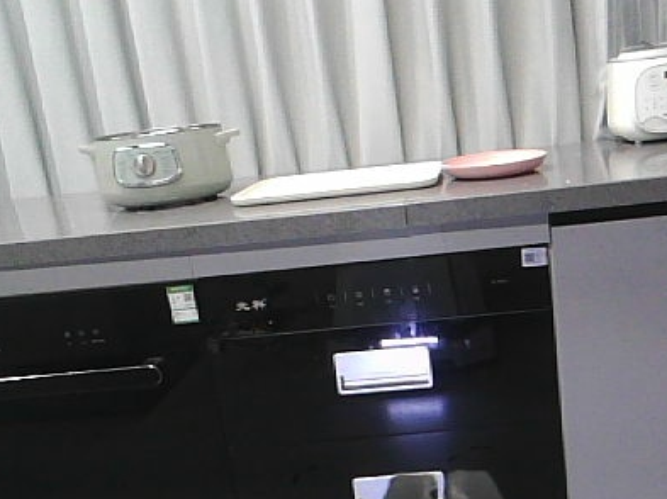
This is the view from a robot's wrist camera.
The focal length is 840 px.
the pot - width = 0.5 feet.
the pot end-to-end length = 0.8 feet.
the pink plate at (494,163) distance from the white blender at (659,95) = 1.4 feet.
